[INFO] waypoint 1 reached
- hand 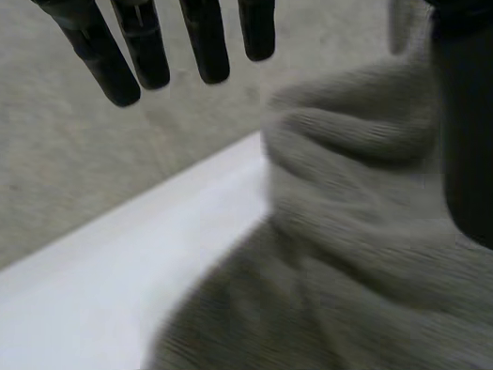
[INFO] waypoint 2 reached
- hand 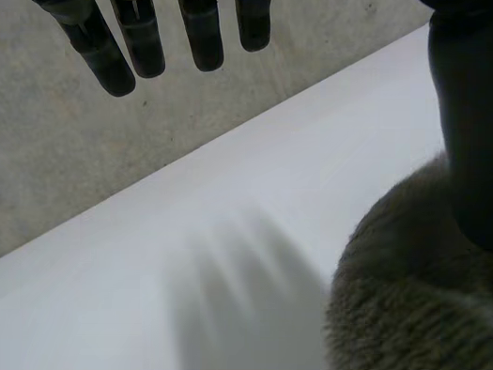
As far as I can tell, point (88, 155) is 56 centimetres from the camera.
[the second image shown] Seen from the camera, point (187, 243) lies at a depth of 36 centimetres.
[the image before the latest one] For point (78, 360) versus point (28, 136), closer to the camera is point (78, 360).
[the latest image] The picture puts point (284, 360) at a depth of 20 centimetres.
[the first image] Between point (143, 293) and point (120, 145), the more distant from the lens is point (120, 145).
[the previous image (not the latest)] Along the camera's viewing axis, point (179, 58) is 63 centimetres out.
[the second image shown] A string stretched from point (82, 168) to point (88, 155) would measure 2 centimetres.
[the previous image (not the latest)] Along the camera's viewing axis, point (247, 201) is 40 centimetres out.
